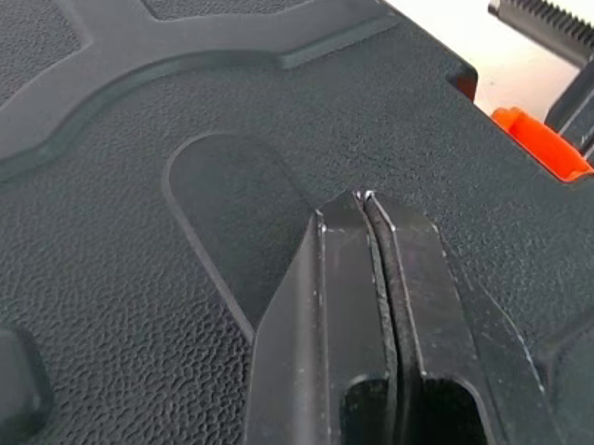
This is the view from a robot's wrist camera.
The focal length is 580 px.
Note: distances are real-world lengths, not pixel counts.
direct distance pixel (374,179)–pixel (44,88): 8.3 cm
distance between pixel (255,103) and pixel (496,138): 5.8 cm
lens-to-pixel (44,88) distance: 14.2 cm
